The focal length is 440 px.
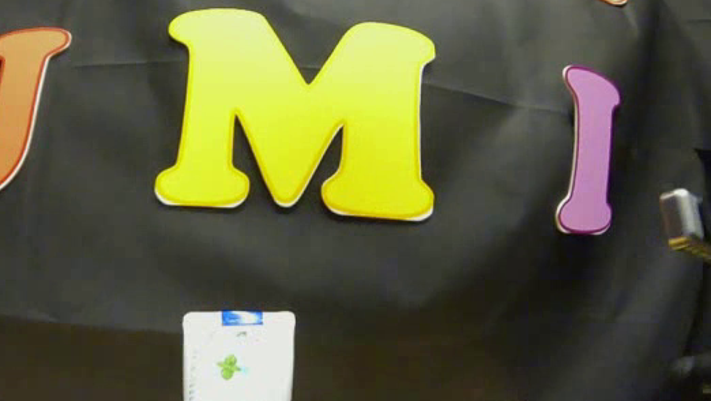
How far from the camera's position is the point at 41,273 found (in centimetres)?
38.6

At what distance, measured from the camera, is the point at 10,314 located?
0.353m

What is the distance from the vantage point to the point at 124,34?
46.8cm

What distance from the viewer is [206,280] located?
0.447 meters

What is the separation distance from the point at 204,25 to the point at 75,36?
0.576 ft

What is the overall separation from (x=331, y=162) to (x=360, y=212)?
2.89 inches

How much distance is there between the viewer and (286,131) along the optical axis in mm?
497

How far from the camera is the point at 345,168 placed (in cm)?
51.0

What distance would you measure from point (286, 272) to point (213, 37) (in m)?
0.340

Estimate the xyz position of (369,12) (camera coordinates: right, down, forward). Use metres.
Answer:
(0.036, -0.293, 0.546)

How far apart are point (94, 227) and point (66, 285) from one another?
8.5 cm

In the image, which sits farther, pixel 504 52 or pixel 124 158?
pixel 504 52

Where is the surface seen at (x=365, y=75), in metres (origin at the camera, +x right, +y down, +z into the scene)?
(0.020, -0.179, 0.529)

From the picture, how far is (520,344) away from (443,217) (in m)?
0.251

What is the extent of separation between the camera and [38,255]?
39.0 centimetres

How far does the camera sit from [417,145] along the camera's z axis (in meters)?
0.541

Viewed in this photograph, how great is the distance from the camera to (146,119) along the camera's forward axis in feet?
1.518

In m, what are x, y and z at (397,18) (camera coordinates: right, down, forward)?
(0.073, -0.289, 0.557)

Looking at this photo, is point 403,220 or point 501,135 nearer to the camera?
point 403,220

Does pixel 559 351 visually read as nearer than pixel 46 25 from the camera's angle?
No

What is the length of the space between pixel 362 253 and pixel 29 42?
0.542 m
